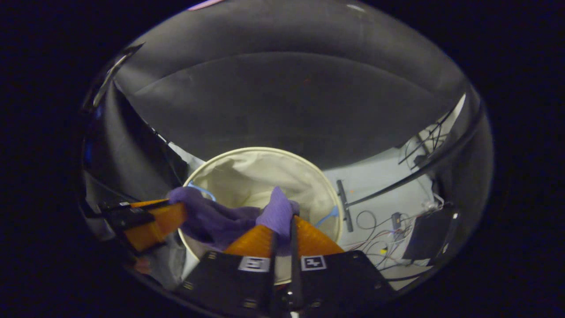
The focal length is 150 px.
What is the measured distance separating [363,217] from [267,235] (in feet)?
2.54

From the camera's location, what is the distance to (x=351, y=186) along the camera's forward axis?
765 millimetres

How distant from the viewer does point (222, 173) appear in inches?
13.83

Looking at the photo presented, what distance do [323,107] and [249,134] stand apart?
0.27m

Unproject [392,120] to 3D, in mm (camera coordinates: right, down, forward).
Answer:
(419, -183, 400)

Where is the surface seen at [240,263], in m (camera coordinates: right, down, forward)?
(-0.026, 0.069, 0.062)

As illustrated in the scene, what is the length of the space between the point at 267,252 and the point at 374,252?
0.88m

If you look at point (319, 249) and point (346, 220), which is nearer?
point (319, 249)

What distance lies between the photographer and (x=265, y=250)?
8.4 cm

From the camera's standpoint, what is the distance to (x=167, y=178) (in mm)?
511

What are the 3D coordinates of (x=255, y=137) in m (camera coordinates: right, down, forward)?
(-0.102, -0.105, 0.498)

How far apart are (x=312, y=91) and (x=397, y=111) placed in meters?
0.33

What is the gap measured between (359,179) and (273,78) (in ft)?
2.57

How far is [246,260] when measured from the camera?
0.213 ft

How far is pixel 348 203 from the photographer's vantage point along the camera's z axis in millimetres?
696

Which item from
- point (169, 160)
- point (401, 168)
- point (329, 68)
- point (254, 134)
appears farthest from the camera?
point (401, 168)

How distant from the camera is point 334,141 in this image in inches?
20.98

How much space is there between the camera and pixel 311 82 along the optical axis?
0.989 ft

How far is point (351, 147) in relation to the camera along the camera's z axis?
0.58m

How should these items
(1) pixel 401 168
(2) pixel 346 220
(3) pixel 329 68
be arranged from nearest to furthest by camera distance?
(3) pixel 329 68, (2) pixel 346 220, (1) pixel 401 168

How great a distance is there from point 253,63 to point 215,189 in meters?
0.39

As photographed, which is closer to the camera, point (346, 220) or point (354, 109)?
point (354, 109)

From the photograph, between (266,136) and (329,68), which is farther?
(266,136)
